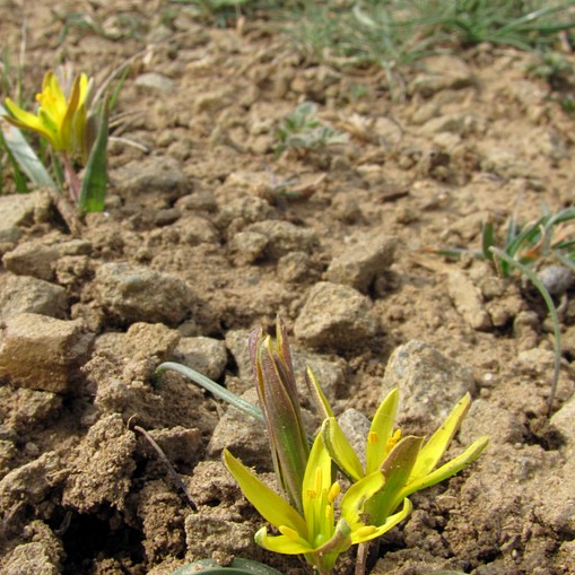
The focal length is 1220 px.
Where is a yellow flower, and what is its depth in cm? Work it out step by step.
Location: (315, 511)
Edge pixels: (243, 493), (394, 524)
Size in the image = √((394 − 243)² + (524 − 493)²) = 154 px
Real size ≈ 3.1 cm
Distance = focal length × real size ÷ size in the image = 1220 × 3.1 ÷ 154 = 24.6 cm
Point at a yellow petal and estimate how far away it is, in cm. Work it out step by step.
Location: (264, 497)
Edge pixels: (224, 458), (305, 536)
Size in the image = √((305 − 224)² + (536 − 458)²) = 112 px
Real size ≈ 2.3 cm
Distance = focal length × real size ÷ size in the image = 1220 × 2.3 ÷ 112 = 25.1 cm
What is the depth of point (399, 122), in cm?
46.8
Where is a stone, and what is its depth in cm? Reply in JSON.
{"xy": [38, 353], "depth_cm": 30.4}
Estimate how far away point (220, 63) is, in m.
0.509
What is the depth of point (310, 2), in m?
0.551
